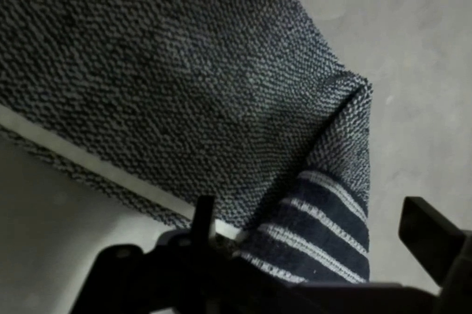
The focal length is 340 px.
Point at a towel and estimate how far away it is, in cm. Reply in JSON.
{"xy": [181, 101], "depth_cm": 17.0}
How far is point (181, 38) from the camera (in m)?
0.16
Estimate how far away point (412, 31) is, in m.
0.28
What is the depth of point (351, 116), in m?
0.22
